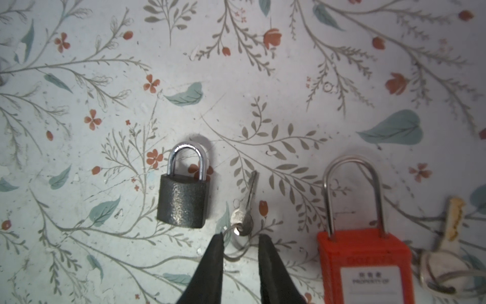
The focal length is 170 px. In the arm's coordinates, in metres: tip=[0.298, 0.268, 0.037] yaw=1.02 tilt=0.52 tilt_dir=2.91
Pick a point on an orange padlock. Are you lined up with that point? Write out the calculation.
Orange padlock: at (364, 263)
Spot straight below the gripper: (244, 228)
Error right in the image: about 0.062 m
Error up in the image: about -0.004 m
Image right, in the arm's axes = (cos(yaw), sin(yaw)) = (cos(1.02), sin(1.02)) = (0.523, 0.852)
Image up, in the arm's axes = (-sin(yaw), cos(yaw)) = (-0.852, 0.523)
Move = error right * image right + error up * image up = 0.062 * (0.523, 0.852) + (-0.004) * (-0.852, 0.523) = (0.036, 0.051) m
Goal = tip + move = (0.298, 0.268) + (0.036, 0.051) = (0.334, 0.319) m
Length of the move = sqrt(0.036^2 + 0.051^2) = 0.062 m
Lined up (within 0.02 m)? 0.062 >= 0.02, so no
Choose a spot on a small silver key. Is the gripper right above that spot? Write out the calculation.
Small silver key: at (247, 208)
Spot straight below the gripper: (244, 228)
Error right in the image: about 0.002 m
Error up in the image: about 0.013 m
Image right, in the arm's axes = (cos(yaw), sin(yaw)) = (cos(1.02), sin(1.02)) = (0.523, 0.852)
Image up, in the arm's axes = (-sin(yaw), cos(yaw)) = (-0.852, 0.523)
Move = error right * image right + error up * image up = 0.002 * (0.523, 0.852) + 0.013 * (-0.852, 0.523) = (-0.010, 0.009) m
Goal = tip + move = (0.298, 0.268) + (-0.010, 0.009) = (0.288, 0.277) m
Length of the move = sqrt((-0.010)^2 + 0.009^2) = 0.013 m
Lined up (within 0.02 m)? 0.013 < 0.02, so yes
